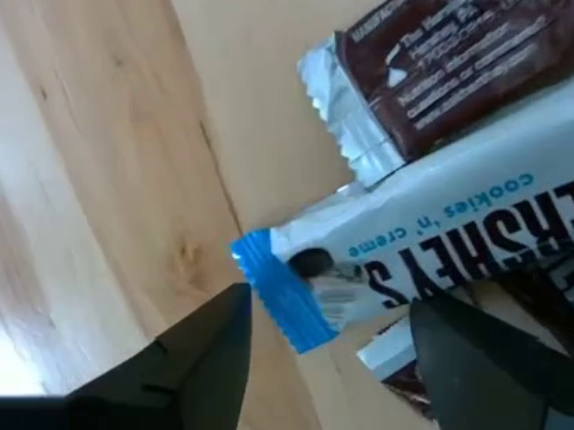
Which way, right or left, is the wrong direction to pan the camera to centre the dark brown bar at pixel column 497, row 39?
left

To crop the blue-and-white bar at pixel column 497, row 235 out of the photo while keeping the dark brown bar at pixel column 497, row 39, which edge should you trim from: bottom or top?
bottom

